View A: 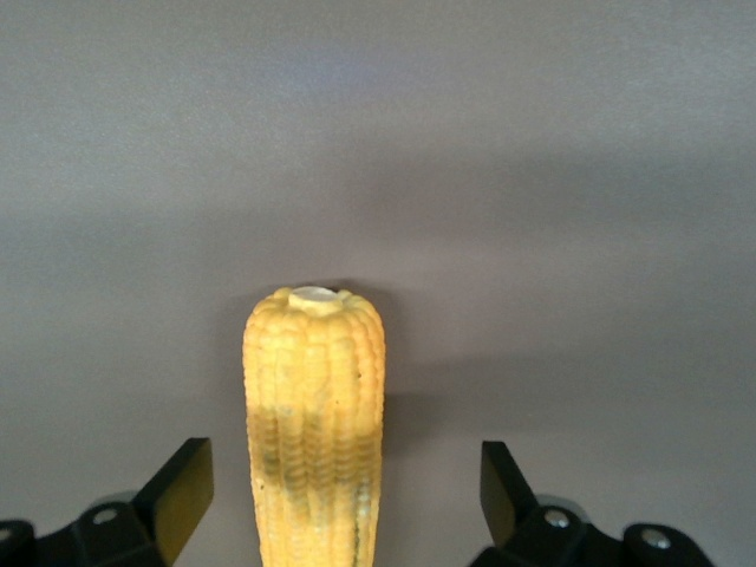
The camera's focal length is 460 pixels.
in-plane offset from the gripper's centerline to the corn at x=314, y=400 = 0.4 inches to the left; 1.0 inches up
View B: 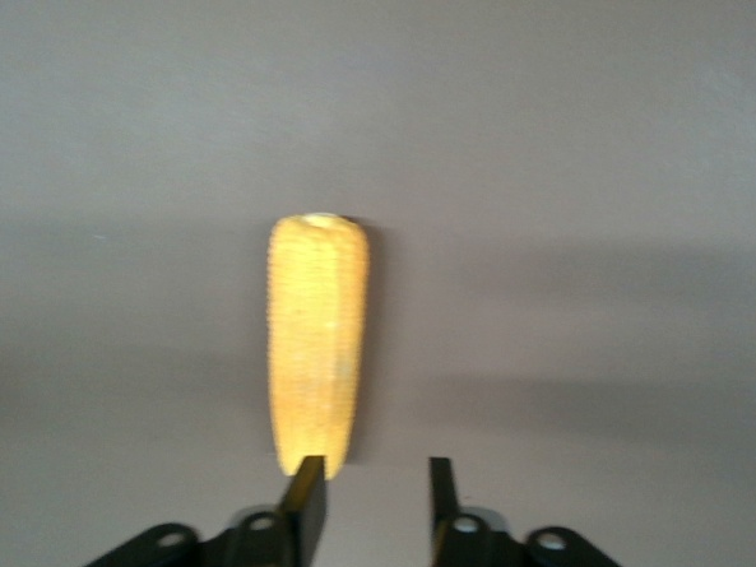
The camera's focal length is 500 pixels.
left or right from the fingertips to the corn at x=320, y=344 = Left
